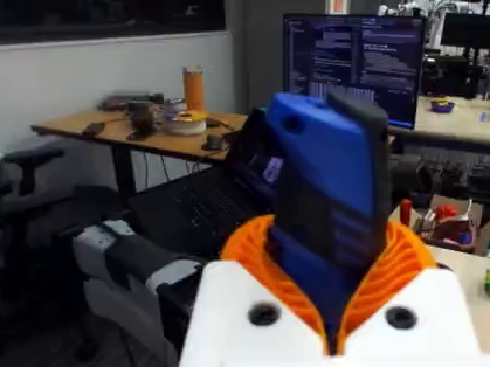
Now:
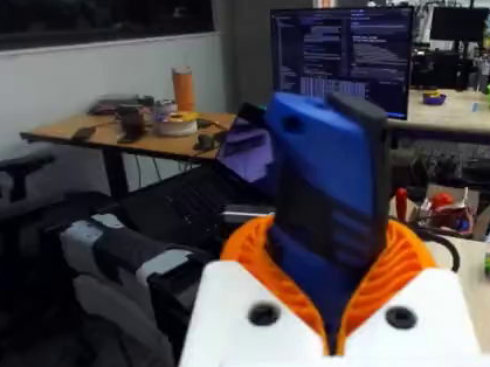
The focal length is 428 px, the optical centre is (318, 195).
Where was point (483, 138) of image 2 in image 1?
[489, 148]
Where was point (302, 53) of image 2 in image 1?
[312, 58]
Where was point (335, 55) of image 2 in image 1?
[345, 62]
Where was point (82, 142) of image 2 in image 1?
[92, 137]
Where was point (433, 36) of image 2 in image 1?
[444, 42]
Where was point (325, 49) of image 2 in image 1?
[336, 56]
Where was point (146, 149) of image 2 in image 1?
[155, 146]
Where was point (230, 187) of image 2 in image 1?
[238, 190]
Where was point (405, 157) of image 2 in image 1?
[410, 163]
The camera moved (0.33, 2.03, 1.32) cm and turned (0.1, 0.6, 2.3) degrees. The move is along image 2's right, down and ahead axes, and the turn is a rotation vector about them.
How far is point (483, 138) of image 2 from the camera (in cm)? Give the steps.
Same point in image 1: (489, 148)
Lens distortion: small
Without the rotation = (489, 148) rotated by (-0.1, -0.6, -2.3) degrees = (482, 142)
Parallax in y = 142 − 138 = 4 px, too small to triangulate
Depth by eye ≈ 201.5 cm
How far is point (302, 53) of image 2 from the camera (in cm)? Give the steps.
Same point in image 1: (312, 58)
Lens distortion: small
Without the rotation = (312, 58) rotated by (-0.1, -0.6, -2.3) degrees = (302, 59)
Parallax in y = 59 − 53 = 6 px, too small to triangulate
Depth by eye ≈ 162.3 cm
